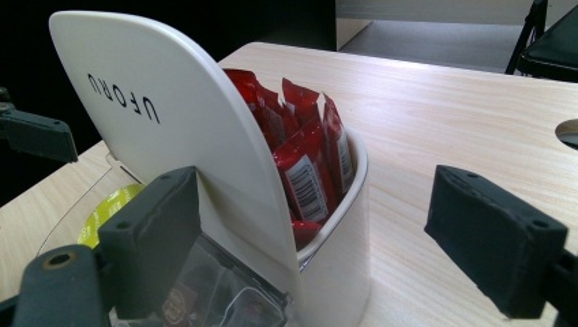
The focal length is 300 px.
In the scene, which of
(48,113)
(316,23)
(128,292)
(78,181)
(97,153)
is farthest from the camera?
(316,23)

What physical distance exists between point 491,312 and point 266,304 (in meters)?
0.159

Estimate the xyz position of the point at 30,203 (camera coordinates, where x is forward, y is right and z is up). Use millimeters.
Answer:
(401, -352, -55)

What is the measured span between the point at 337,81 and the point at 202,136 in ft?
1.279

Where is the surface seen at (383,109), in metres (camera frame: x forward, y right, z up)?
(0.361, 0.116, 0.065)

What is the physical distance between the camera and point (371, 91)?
0.392 meters

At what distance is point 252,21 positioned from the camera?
1083 millimetres

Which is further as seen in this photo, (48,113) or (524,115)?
(48,113)

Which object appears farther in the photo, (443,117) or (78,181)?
(78,181)

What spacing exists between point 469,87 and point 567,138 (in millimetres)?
108

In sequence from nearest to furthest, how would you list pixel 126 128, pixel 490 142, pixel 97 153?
pixel 126 128 < pixel 490 142 < pixel 97 153

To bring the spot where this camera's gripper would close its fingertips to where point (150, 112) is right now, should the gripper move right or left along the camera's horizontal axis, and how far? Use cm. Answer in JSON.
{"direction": "left", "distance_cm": 4.9}

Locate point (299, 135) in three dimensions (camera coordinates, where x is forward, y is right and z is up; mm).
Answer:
(114, 4, 11)

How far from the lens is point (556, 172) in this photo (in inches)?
9.78

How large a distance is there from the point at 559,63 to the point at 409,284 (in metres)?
0.813

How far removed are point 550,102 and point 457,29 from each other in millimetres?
1678

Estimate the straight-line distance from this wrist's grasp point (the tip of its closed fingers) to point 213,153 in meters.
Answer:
0.049

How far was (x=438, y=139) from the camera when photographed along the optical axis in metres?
0.306

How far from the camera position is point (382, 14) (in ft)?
5.272

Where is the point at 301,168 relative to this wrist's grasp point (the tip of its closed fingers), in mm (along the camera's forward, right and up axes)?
(1, -4, 5)

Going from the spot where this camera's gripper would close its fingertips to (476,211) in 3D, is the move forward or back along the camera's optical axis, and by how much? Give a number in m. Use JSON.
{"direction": "back", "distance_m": 0.036}

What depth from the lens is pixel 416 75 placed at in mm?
394

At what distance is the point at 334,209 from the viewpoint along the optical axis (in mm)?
137

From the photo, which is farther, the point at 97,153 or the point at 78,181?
the point at 97,153

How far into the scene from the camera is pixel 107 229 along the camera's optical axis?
0.178 ft

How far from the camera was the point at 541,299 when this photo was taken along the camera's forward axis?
0.217 feet

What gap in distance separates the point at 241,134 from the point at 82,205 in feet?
1.324
